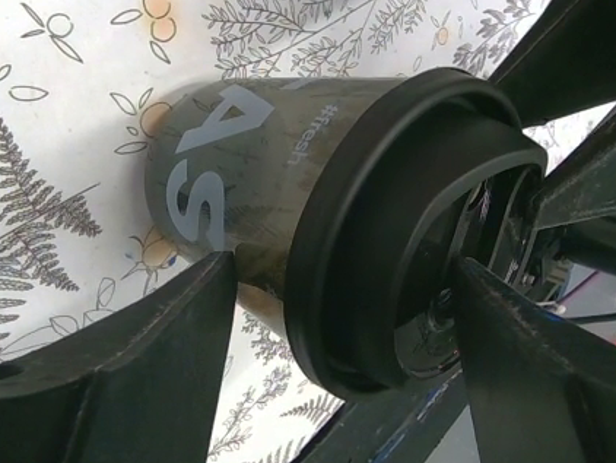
[request] How far is point (40, 167) to point (412, 345), in m?
[reply] Straight line: 0.117 metres.
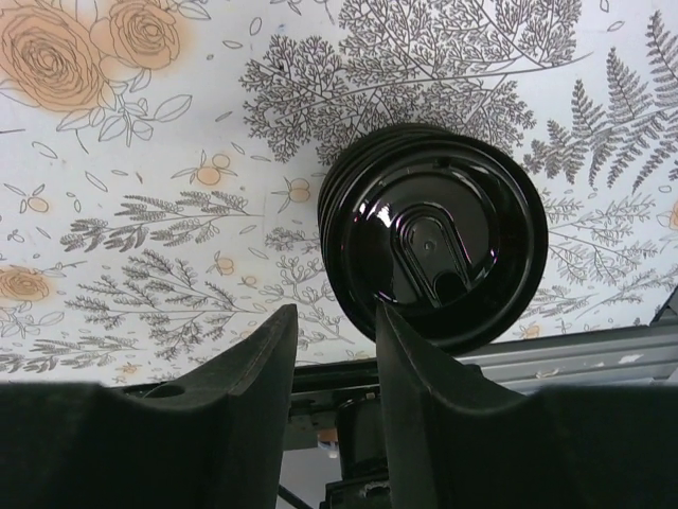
[request] How far is point (494, 45) to point (635, 224), in m?
[reply] Straight line: 0.166 metres.
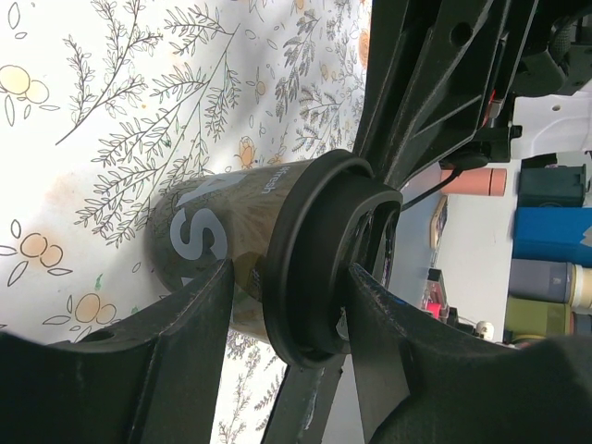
[request] How far is point (462, 262) to point (102, 190), in m?
[reply] Straight line: 2.472 metres.
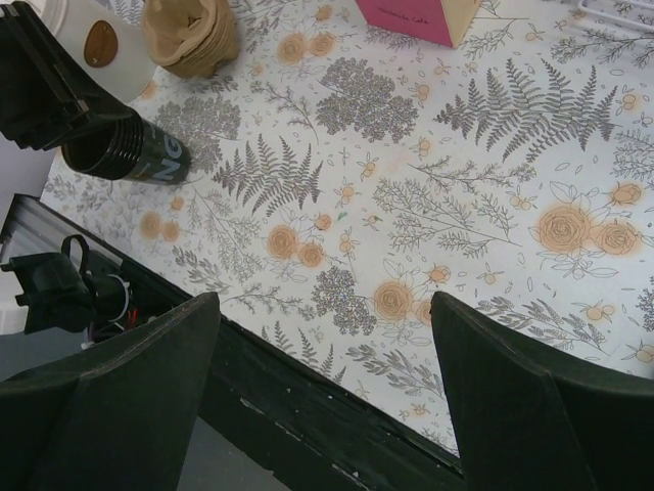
[request] How far is point (22, 361) to point (186, 196), in m?
[reply] Straight line: 0.430 metres.
